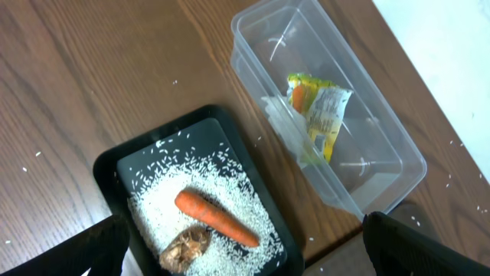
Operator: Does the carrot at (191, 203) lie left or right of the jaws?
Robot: left
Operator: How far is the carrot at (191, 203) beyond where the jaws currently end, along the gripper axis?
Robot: 0.189 m
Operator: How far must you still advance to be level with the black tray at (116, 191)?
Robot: 0.199 m
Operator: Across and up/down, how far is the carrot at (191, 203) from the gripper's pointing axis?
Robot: left by 0.073 m and down by 0.152 m
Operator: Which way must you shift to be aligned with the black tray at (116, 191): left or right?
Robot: left
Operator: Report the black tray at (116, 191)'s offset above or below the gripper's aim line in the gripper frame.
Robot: down by 0.140 m
